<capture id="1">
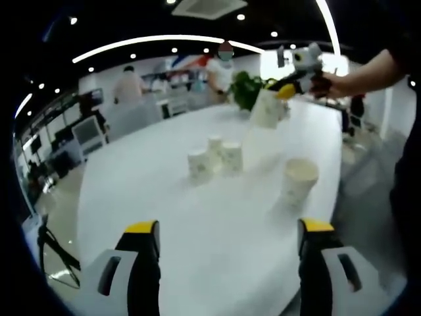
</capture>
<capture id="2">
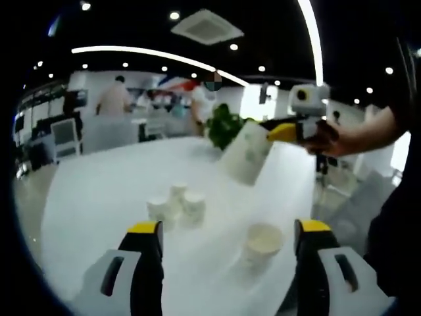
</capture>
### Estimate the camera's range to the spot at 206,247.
About 27.7 centimeters.

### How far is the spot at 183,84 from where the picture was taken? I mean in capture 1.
The spot at 183,84 sits about 452.4 centimeters away.

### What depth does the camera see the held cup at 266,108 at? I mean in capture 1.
Roughly 28.3 centimeters.

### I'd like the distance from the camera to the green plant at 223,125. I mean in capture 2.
Roughly 75.6 centimeters.

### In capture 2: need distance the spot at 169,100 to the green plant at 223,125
500.3 centimeters

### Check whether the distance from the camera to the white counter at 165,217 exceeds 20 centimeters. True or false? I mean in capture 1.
true

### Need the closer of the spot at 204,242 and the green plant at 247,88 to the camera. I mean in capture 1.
the spot at 204,242

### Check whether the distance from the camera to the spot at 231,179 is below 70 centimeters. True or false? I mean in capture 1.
true

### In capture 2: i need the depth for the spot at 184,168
Approximately 67.1 centimeters.

